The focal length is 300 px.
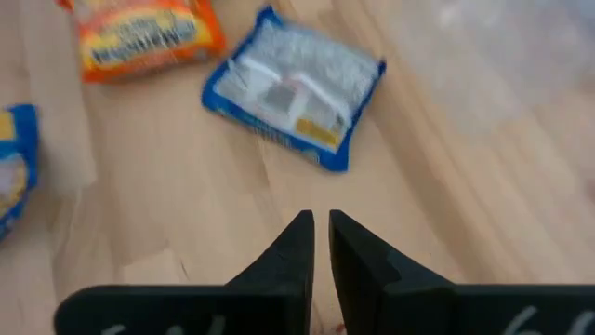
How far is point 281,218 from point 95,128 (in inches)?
7.50

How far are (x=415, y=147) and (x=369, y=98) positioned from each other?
0.197 ft

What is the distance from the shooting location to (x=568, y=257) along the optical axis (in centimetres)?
23.9

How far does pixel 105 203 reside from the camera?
25.2 centimetres

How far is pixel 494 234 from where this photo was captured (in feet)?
0.80

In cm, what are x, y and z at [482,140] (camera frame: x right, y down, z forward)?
(17.1, -2.5, 27.1)

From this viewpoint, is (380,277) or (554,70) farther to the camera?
(554,70)

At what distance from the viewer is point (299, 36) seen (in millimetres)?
276

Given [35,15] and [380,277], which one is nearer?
[380,277]

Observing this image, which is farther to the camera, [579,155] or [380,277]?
[579,155]

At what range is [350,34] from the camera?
31.0cm

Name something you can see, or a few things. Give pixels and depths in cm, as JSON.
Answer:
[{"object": "blue packet", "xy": [293, 88], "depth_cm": 26.0}]

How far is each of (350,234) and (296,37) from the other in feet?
0.78

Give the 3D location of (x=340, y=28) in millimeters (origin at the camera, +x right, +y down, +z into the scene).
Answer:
(48, -146, 312)

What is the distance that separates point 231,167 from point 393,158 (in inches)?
5.59

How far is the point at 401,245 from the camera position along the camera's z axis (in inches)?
9.51

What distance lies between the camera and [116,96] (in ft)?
0.94

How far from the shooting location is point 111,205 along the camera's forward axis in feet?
0.83
